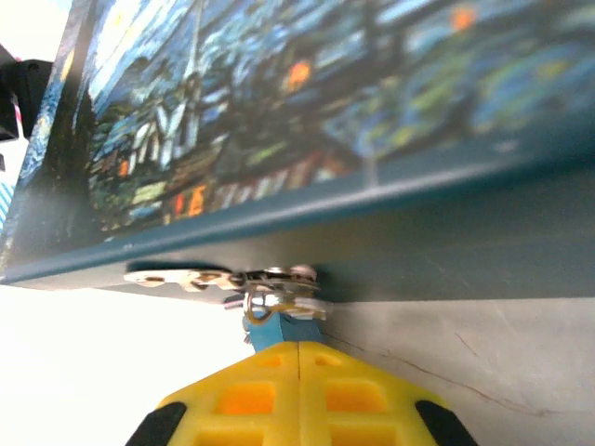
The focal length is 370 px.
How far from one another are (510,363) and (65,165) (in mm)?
116

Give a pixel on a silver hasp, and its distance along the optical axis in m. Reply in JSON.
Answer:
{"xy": [200, 277], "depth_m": 0.070}

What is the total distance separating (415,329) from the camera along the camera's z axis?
0.313 ft

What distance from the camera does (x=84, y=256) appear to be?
0.235ft

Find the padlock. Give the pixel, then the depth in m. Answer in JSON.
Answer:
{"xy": [272, 327], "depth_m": 0.096}

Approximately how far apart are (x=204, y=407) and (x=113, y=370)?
16.0 centimetres

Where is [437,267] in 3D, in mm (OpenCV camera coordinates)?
(24, 7, 61)

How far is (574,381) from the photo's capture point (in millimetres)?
72

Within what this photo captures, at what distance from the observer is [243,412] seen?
0.072 m

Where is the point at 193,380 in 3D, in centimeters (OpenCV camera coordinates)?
(-4.0, 6.4, 14.8)

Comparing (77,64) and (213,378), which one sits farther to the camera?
(77,64)

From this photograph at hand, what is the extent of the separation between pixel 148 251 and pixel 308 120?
0.035 meters

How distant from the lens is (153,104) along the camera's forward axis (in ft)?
0.233

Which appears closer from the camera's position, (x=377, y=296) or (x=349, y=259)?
(x=349, y=259)

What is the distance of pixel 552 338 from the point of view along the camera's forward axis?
76 millimetres

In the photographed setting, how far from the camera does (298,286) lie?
0.079 meters

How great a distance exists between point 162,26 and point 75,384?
0.732 ft

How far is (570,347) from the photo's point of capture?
0.242ft

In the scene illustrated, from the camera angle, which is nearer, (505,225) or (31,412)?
(505,225)
